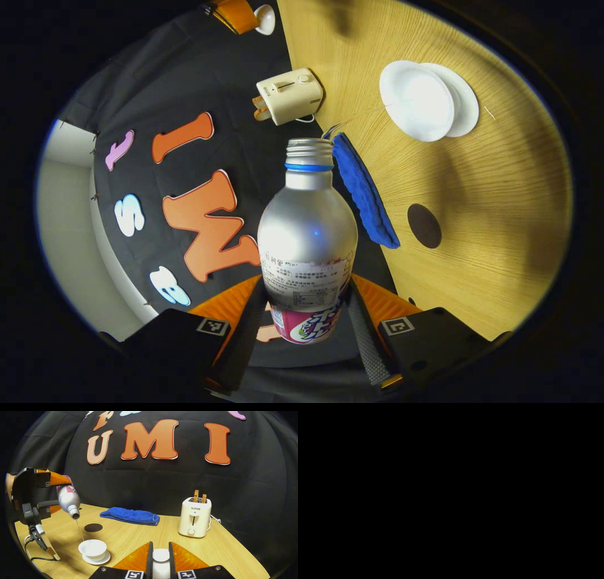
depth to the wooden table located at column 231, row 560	17.7 centimetres
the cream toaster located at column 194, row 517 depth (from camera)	34.4 centimetres
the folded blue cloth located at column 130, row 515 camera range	59.6 centimetres
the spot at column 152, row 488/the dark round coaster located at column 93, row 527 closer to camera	the dark round coaster located at column 93, row 527
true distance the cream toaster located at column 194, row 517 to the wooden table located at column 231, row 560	22.1 centimetres
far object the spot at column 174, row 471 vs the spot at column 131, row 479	the spot at column 131, row 479
